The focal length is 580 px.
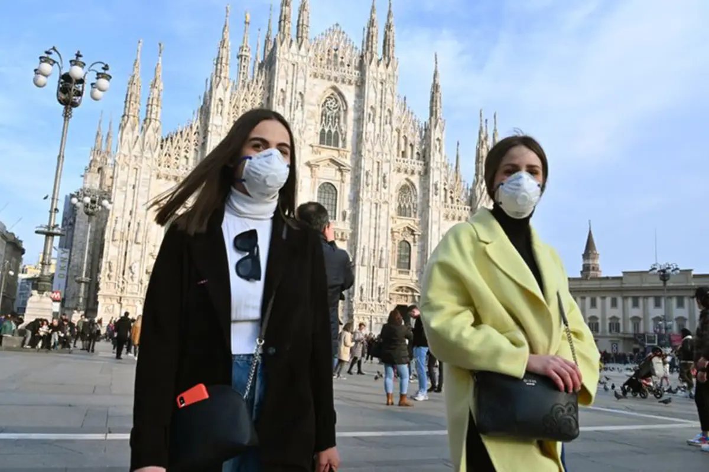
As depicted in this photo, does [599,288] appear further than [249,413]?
Yes

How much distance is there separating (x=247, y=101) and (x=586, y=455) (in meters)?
29.9

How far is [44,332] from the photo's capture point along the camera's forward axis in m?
16.3

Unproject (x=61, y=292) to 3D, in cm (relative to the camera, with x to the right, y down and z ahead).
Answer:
(-1707, 332, 3394)

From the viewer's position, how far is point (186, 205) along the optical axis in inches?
88.4

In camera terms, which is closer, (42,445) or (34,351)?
(42,445)

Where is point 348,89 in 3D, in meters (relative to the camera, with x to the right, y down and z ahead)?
(-0.33, -8.67, 34.38)

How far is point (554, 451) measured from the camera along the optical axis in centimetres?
199

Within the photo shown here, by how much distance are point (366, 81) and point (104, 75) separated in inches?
816

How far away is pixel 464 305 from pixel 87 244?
27519 mm

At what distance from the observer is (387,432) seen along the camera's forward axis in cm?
584

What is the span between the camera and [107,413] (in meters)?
6.03

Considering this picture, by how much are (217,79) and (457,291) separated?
3123cm

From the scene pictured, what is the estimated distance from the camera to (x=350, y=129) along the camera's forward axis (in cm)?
3403

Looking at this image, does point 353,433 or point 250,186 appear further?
point 353,433

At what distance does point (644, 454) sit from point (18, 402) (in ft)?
21.1

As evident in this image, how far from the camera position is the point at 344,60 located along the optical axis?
34844 mm

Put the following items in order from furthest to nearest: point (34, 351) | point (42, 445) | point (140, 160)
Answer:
point (140, 160), point (34, 351), point (42, 445)

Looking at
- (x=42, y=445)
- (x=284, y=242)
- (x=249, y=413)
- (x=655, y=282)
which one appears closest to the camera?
(x=249, y=413)

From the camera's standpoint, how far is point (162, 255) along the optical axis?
5.98 ft

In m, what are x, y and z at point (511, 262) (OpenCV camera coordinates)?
(0.56, 0.10, 2.09)

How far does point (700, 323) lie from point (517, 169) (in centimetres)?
442

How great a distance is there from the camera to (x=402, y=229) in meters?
34.7
